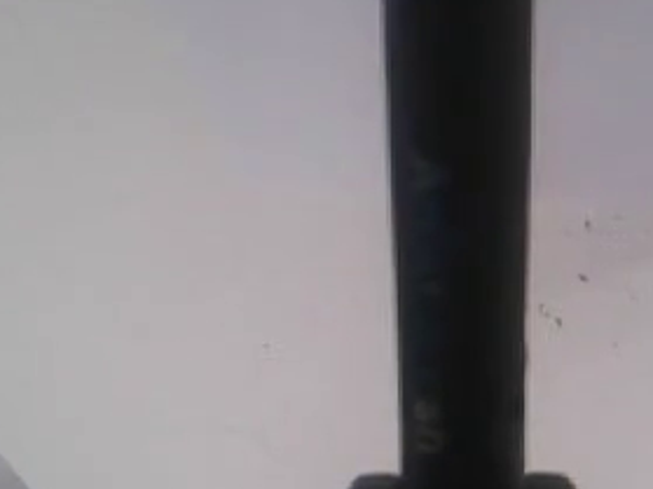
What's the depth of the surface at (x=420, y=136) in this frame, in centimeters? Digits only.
8.6
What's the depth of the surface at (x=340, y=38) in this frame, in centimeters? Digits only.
16.5
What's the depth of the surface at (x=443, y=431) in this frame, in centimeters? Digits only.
9.4
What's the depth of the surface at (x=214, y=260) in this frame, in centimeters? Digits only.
21.5
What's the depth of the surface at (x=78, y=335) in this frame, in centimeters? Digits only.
26.6
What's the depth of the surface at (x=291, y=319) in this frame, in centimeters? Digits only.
20.9
